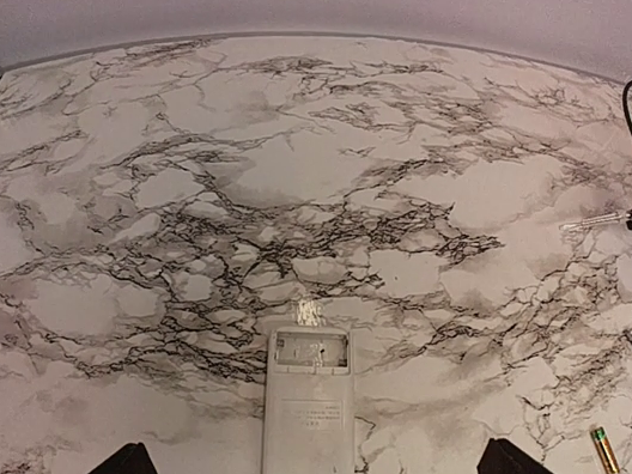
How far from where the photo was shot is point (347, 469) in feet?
0.692

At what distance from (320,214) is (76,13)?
433 mm

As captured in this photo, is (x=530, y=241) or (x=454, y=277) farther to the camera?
(x=530, y=241)

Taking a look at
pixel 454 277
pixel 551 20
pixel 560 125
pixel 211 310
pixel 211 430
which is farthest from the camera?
pixel 551 20

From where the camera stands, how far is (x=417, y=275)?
0.303 metres

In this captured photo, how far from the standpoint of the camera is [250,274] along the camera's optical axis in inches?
11.38

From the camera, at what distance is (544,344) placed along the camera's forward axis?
0.281 meters

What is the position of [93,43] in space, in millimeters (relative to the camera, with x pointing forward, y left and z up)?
(450, 298, 266)

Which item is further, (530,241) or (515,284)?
(530,241)

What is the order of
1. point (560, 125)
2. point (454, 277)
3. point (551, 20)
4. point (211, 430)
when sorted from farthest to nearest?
point (551, 20)
point (560, 125)
point (454, 277)
point (211, 430)

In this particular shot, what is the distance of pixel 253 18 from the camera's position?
481 mm

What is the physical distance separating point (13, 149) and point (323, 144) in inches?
12.71

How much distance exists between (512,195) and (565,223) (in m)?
0.064

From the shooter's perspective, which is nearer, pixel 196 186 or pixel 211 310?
pixel 211 310

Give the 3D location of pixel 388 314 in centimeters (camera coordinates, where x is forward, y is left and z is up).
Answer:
(28.3, -5.2, -5.5)

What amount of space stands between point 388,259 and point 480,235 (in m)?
0.092

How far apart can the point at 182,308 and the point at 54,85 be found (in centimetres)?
34.3

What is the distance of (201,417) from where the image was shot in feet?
0.758

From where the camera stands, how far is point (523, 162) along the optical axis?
0.392 m

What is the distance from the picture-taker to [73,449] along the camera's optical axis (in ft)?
0.674

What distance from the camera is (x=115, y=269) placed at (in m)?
0.278

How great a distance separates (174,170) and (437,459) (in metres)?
0.306

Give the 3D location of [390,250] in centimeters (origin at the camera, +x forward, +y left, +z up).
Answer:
(31.3, -5.8, -1.1)
